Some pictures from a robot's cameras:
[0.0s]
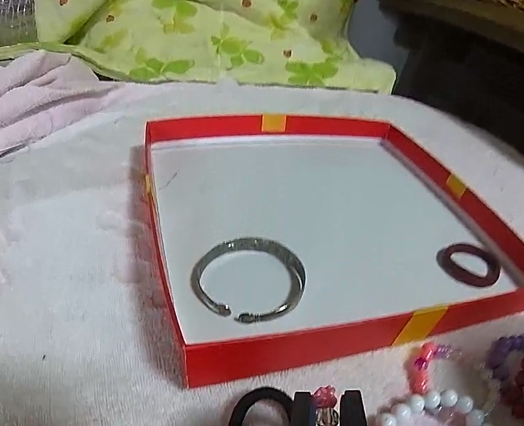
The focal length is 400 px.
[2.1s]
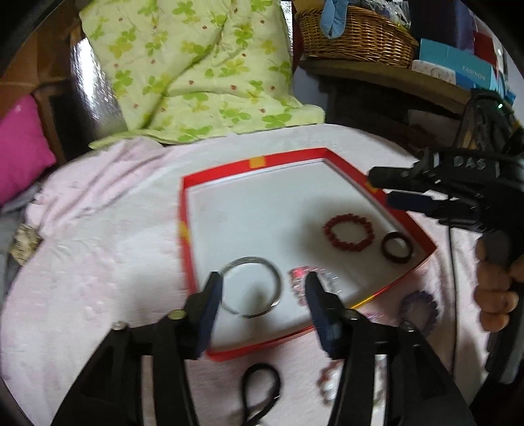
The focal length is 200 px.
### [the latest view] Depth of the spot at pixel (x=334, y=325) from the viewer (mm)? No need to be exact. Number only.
72

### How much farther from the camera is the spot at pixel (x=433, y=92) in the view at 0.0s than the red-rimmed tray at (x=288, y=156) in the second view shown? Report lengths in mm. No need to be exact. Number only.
791

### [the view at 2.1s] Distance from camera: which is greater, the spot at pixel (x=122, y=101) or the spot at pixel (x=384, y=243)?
spot at pixel (x=122, y=101)

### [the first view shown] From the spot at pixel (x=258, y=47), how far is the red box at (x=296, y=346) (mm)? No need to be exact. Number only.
698

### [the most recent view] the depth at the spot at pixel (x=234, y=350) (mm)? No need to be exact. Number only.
118

